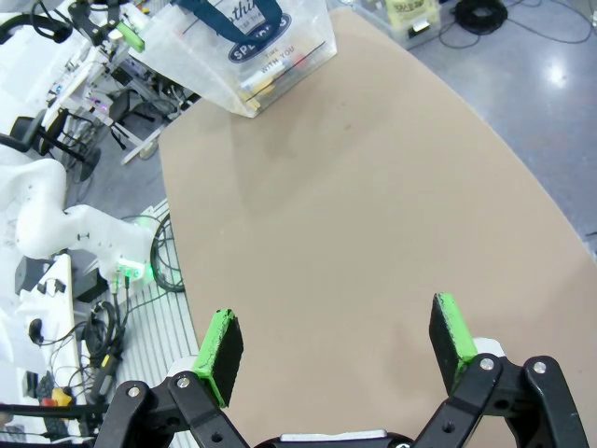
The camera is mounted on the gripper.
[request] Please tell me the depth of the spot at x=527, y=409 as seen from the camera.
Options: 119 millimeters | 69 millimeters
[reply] 69 millimeters
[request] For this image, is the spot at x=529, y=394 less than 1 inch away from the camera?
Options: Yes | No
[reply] No
